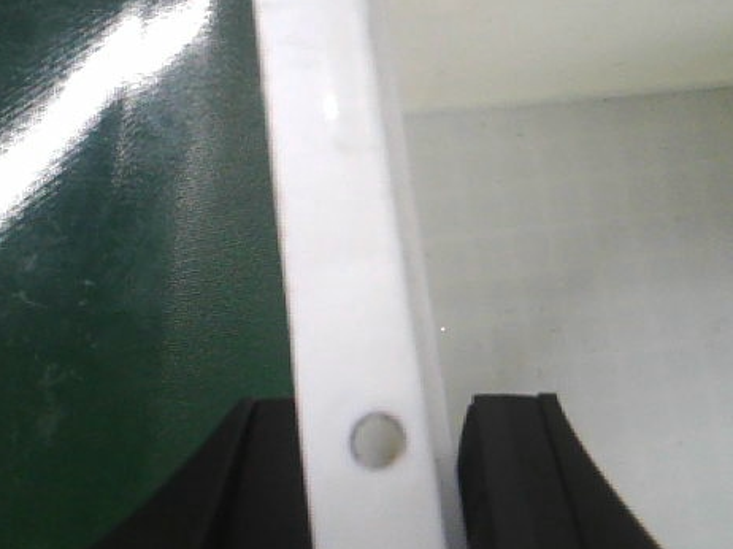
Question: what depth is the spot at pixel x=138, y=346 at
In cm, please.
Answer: Measured from the camera, the spot at pixel x=138, y=346 is 33cm away.

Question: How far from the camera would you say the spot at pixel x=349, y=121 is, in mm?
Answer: Seen from the camera, the spot at pixel x=349, y=121 lies at a depth of 101mm.

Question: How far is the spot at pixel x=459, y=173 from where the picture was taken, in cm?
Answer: The estimated depth of the spot at pixel x=459, y=173 from the camera is 32cm.

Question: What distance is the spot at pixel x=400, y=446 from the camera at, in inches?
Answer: The spot at pixel x=400, y=446 appears at a camera distance of 3in.

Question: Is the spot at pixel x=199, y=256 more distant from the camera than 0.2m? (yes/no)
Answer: Yes

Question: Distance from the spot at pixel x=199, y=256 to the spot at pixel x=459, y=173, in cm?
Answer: A string stretched from the spot at pixel x=459, y=173 to the spot at pixel x=199, y=256 would measure 12cm.

